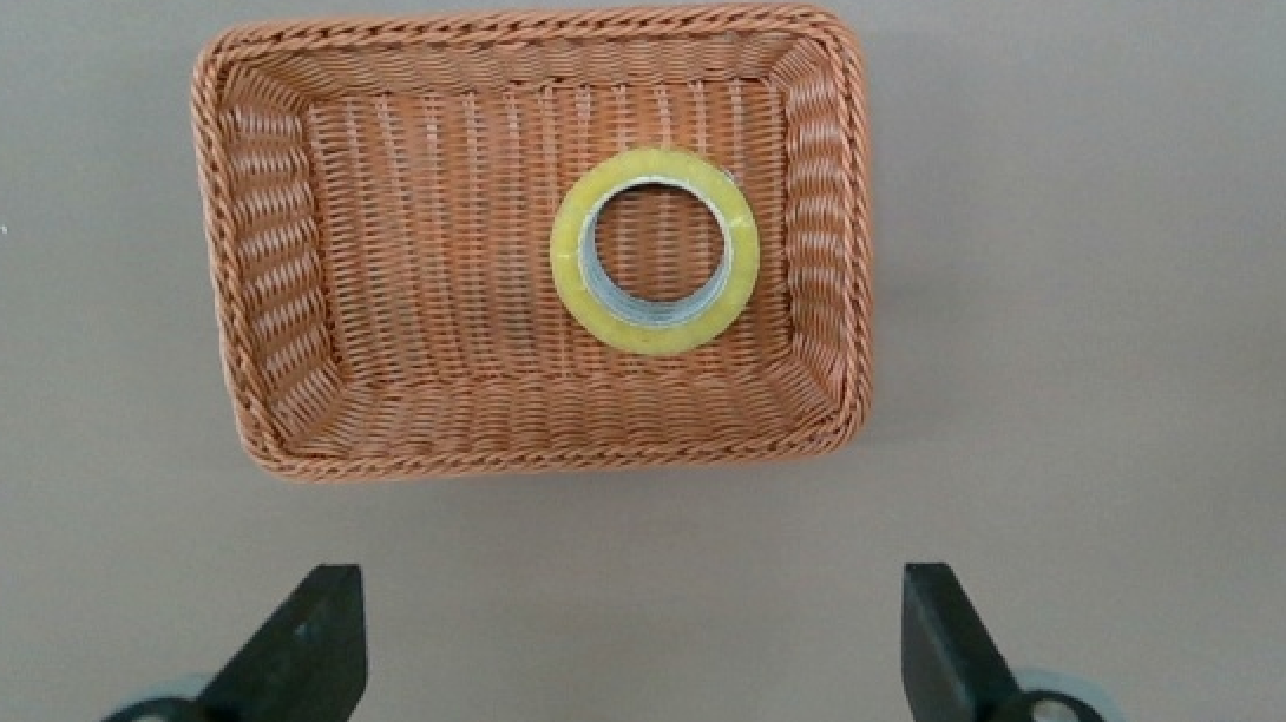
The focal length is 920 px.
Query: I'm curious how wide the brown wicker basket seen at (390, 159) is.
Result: 0.239 m wide.
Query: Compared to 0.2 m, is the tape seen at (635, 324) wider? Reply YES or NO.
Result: NO.
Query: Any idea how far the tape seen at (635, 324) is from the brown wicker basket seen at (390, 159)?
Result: Roughly 0.170 m.
